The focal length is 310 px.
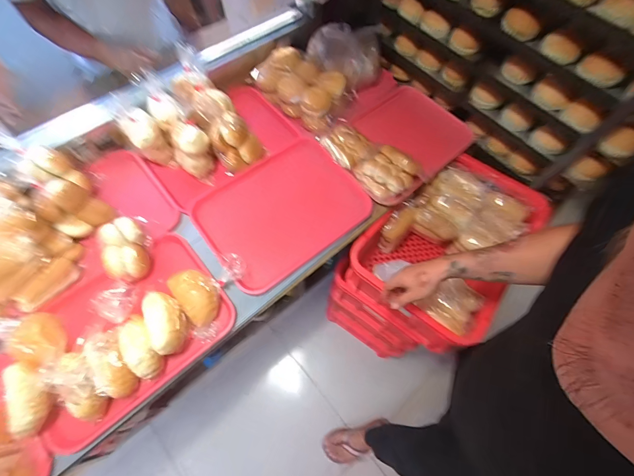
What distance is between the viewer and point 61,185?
690 millimetres

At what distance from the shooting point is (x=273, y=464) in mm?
1228

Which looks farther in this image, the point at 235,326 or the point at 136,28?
the point at 136,28

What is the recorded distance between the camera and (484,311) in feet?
2.469

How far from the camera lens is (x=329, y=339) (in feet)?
4.700

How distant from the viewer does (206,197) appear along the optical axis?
0.825 meters

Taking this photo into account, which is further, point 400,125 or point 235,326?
point 400,125

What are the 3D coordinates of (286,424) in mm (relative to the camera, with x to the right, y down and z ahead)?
(-131, 791, 1298)

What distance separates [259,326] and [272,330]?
0.062 metres

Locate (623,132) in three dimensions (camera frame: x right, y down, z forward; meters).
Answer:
(0.691, -0.237, 0.689)

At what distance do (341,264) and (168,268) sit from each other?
1.579 feet

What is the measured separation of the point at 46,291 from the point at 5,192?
0.753 feet

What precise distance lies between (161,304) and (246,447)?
36.74 inches

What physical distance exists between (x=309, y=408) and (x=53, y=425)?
0.955 metres

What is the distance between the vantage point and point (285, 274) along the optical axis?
0.876 m

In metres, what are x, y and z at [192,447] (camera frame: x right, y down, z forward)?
(-0.490, 0.824, 1.201)

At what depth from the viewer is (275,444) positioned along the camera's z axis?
4.146ft

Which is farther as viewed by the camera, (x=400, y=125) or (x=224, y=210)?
(x=400, y=125)

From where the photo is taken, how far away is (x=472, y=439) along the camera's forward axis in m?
0.534

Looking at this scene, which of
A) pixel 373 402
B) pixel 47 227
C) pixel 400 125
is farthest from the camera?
pixel 373 402

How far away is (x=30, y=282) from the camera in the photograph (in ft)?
2.086

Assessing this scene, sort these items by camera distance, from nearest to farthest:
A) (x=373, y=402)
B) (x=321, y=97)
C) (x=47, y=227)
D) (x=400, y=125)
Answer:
1. (x=47, y=227)
2. (x=321, y=97)
3. (x=400, y=125)
4. (x=373, y=402)

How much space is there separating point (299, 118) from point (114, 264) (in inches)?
25.11
